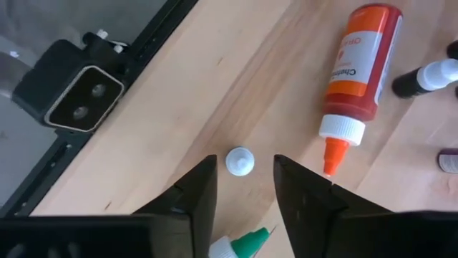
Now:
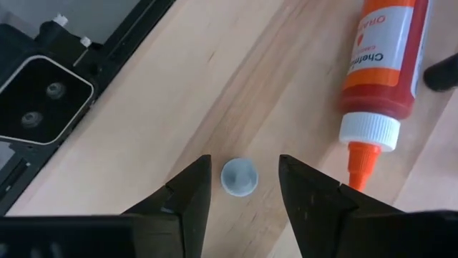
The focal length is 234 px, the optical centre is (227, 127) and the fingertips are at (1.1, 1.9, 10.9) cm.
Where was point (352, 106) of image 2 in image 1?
[330, 109]
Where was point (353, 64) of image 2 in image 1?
[334, 75]
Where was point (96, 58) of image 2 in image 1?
[123, 59]
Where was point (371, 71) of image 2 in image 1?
[346, 83]
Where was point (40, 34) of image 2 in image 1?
[88, 45]
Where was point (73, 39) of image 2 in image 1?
[110, 48]
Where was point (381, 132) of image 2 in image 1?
[349, 131]
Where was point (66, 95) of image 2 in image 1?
[103, 93]
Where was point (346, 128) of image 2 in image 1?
[324, 126]
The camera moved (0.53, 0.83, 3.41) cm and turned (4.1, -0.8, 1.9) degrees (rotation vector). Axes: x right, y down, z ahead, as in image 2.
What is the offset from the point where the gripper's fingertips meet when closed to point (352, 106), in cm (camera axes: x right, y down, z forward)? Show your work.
In image 1: (330, 109)
Lens distortion: small
Without the rotation = (330, 109) rotated by (-4.1, 0.8, -1.9) degrees = (333, 122)
Disparity in x = 333 − 352 = -19 px
Pixels from centre = 333 − 227 = 106 px
Depth = (focal length × move right − pixels from centre × move ahead) / disparity = (234 × 0.53 − 106 × 3.41) / (-19) = (124.02 − 361.46) / (-19) = -237.44 / (-19) = 12.5 cm
Right of the camera = (x − centre x) × depth / focal length = (352 − 227) × 12.5 / 234 = 6.7 cm
Down from the camera = (y − centre y) × depth / focal length = (106 − 127) × 12.5 / 234 = -1.1 cm
Offset = (right, down, depth) − fingertips = (6.7, -1.1, 12.5) − (1.1, 1.9, 10.9) = (5.6, -3.0, 1.6) cm
Would the fingertips close on that exact spot? no
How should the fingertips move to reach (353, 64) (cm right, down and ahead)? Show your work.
In image 1: (334, 75)
Lens distortion: small
Without the rotation = (334, 75) rotated by (-4.1, 0.8, -1.9) degrees = (335, 89)
Disparity in y = 89 − 64 = 25 px
Pixels from centre = 89 − 127 = -38 px
Depth = (focal length × move down − pixels from centre × move ahead) / disparity = (234 × 0.83 − (-38) × 3.41) / 25 = (194.22 − (-129.58)) / 25 = 323.8 / 25 = 13.0 cm
Right of the camera = (x − centre x) × depth / focal length = (353 − 227) × 13.0 / 234 = 7.0 cm
Down from the camera = (y − centre y) × depth / focal length = (64 − 127) × 13.0 / 234 = -3.5 cm
Offset = (right, down, depth) − fingertips = (7.0, -3.5, 13.0) − (1.1, 1.9, 10.9) = (5.9, -5.4, 2.1) cm
Would the fingertips close on that exact spot? no
